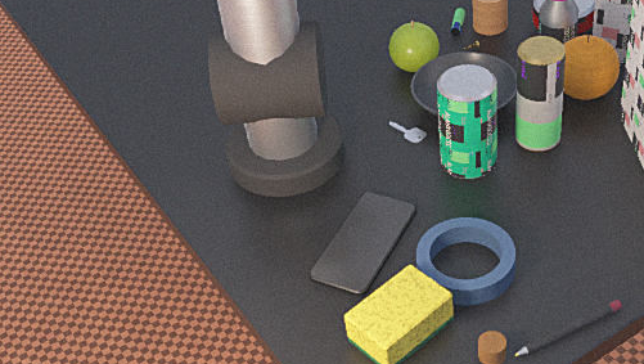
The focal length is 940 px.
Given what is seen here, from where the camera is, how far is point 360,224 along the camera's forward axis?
1058 mm

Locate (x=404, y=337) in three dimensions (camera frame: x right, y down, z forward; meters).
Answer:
(0.079, 0.149, 0.901)

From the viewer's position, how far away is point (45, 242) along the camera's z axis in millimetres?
2135

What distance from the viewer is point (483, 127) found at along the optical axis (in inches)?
41.30

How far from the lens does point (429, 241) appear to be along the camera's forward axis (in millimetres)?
1004

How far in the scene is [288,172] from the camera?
3.599ft

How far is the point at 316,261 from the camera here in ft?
3.362

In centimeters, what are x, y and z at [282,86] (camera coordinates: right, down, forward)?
(-4.3, -10.3, 103.1)

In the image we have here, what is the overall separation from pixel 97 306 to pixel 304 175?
1016 millimetres

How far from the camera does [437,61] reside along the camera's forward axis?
1233mm

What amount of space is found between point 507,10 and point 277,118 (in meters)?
0.413

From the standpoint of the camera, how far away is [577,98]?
1168 millimetres

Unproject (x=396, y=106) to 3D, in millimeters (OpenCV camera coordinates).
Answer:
(97, -98, 1220)

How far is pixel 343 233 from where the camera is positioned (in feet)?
3.448
